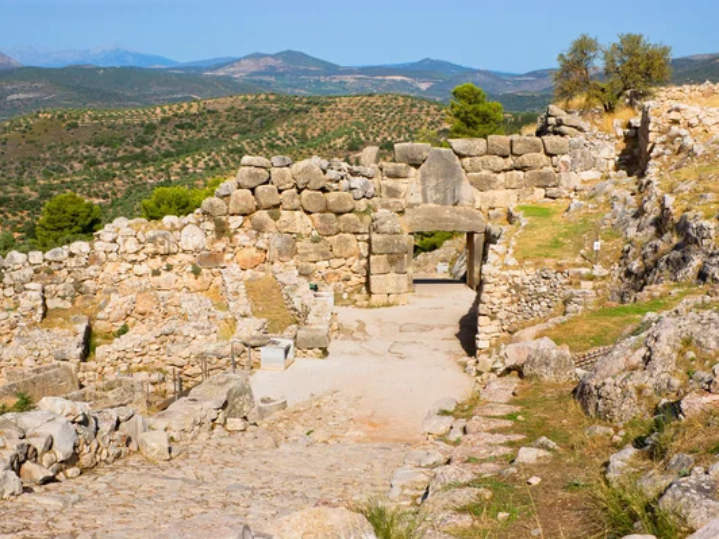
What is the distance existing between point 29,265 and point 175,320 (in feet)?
10.3

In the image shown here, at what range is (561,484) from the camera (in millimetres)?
5824

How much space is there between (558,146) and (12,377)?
43.1 feet

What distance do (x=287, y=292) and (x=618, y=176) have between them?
8.91m

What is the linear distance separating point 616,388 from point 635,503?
8.09 feet

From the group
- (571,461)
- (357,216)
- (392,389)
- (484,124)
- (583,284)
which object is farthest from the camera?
(484,124)

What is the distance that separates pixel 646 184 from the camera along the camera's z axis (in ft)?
51.6

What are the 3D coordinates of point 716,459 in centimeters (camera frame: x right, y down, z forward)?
(250, 133, 517)

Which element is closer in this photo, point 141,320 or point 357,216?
point 141,320

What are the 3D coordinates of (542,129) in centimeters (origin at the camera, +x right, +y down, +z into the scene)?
(496, -381, 2013)

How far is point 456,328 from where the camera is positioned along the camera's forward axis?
1523cm

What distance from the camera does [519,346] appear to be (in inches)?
403

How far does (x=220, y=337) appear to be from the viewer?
13337 millimetres

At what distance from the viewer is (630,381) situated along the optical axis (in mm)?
7163

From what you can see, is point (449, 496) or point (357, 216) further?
point (357, 216)

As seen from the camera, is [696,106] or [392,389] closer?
[392,389]

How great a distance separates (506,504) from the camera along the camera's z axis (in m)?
5.53

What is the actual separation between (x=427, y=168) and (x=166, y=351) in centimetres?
812

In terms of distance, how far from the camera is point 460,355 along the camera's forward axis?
13314 mm

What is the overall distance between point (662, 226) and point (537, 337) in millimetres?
3928

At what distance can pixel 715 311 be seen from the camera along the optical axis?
7.89 m

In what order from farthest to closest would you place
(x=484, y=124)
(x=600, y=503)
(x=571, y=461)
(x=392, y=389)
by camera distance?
(x=484, y=124), (x=392, y=389), (x=571, y=461), (x=600, y=503)

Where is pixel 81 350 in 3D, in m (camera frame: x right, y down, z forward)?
(-4.84, 1.41, 13.05)
